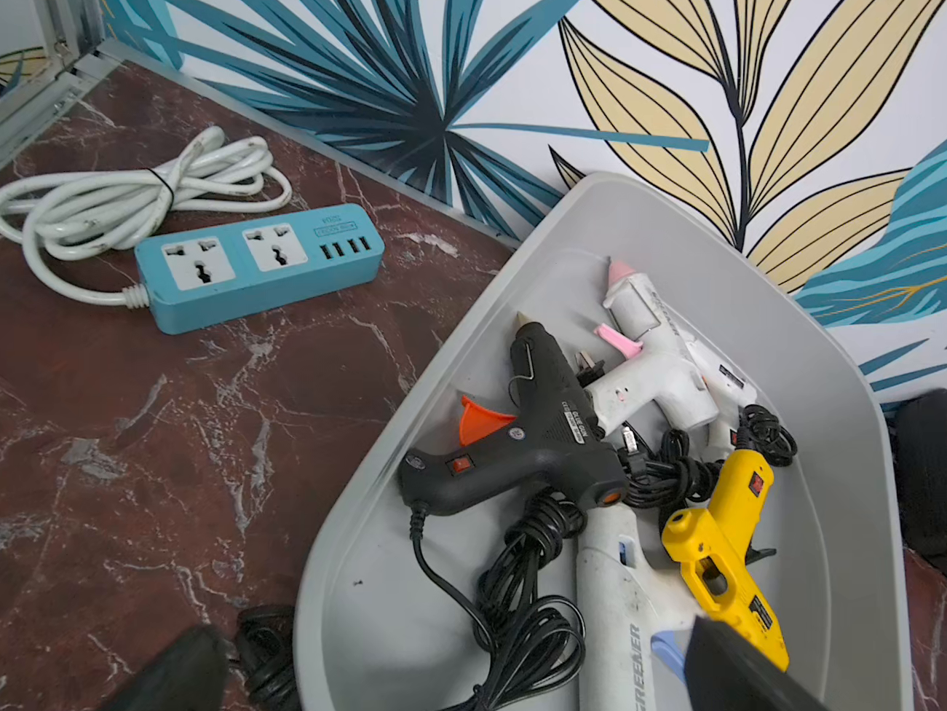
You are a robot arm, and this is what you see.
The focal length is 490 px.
[request] Hit the blue trigger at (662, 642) sideways toward the farthest side edge of the frame. Which way is that, right or left?
[reply] left
[request] In image coordinates where x increases rightward, what sign, negative or positive, does the horizontal displacement from the black glue gun to the blue power strip have?
[reply] negative
[request] Pulling a blind down over this picture from the top, which disappears first: the blue trigger or the black glue gun?
[reply] the black glue gun
[request] Would pushing the blue power strip to the right, as seen from the camera, move it toward the blue trigger?
[reply] yes
[request] To keep clear of the black glue gun, which way should the gripper head, left or right, from the camera's view?
[reply] left
